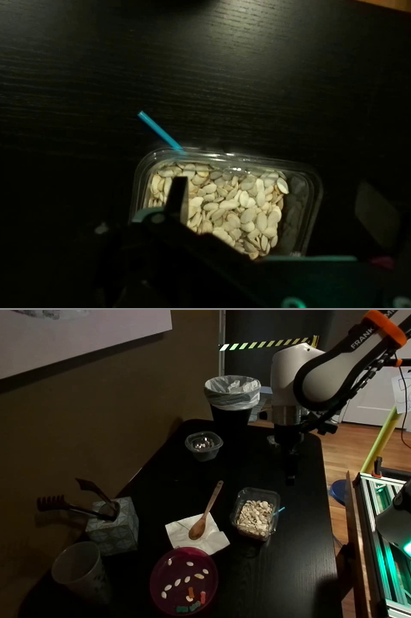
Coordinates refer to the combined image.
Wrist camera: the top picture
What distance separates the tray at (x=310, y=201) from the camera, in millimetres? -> 326 millimetres
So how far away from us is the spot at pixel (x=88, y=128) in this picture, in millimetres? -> 327 millimetres
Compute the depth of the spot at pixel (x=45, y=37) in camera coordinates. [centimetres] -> 30.3 centimetres
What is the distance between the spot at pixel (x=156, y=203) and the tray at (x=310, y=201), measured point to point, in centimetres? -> 16.1 centimetres
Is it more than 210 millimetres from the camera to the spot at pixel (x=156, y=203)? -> Yep
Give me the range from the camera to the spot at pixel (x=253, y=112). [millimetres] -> 358 millimetres
